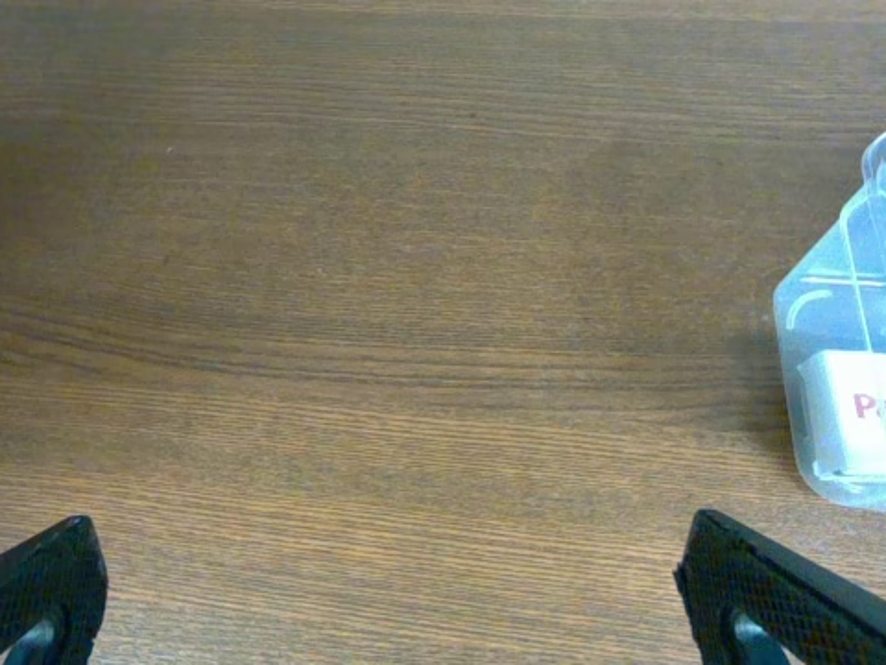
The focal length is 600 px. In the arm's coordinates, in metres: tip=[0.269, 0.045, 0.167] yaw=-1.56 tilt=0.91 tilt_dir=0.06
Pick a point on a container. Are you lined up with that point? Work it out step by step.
Container: pixel (862, 366)
Spot straight below the gripper: (424, 595)
Error right in the picture ≈ 0.192 m
Error up in the picture ≈ 0.089 m
Picture right, in the arm's axes = (cos(yaw), sin(yaw)) = (cos(-1.56), sin(-1.56)) = (0.011, -1.000)
Picture up, in the arm's axes = (-sin(yaw), cos(yaw)) = (1.000, 0.011)
Move = error right × picture right + error up × picture up = 0.192 × (0.011, -1.000) + 0.089 × (1.000, 0.011) = (0.091, -0.191) m
Goal = tip + move = (0.269, 0.045) + (0.091, -0.191) = (0.360, -0.146) m
Distance to move = √(0.091² + (-0.191)²) = 0.212 m
Lined up (within 0.02 m)? 0.212 ≥ 0.02, so no
